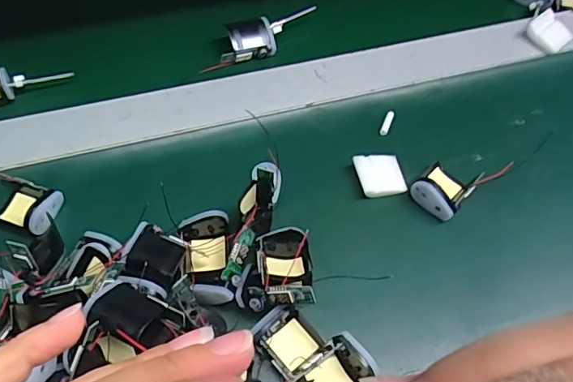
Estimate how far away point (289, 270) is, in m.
0.319
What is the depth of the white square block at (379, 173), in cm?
39.1
